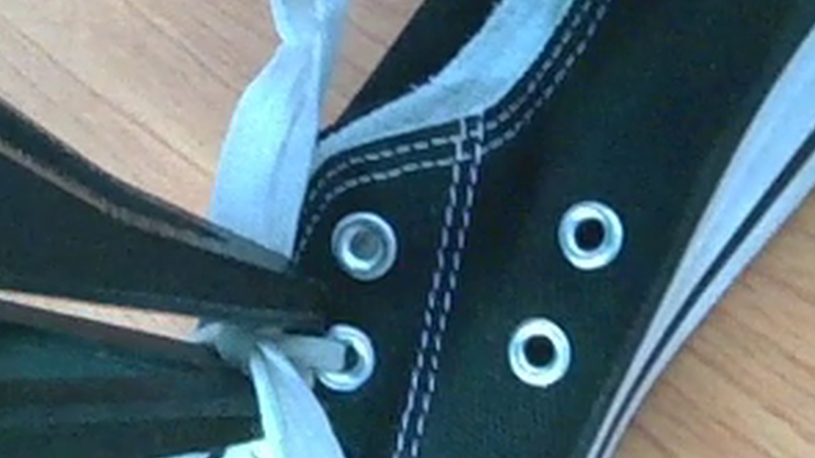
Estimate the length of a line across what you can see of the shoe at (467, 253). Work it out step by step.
Real size ≈ 7.5 cm
Edges: (238, 110), (659, 374)
Size in the image = √((659 − 238)² + (374 − 110)²) = 497 px
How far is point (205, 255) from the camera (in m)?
0.138
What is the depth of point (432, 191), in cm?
15.6
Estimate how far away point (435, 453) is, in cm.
15.5
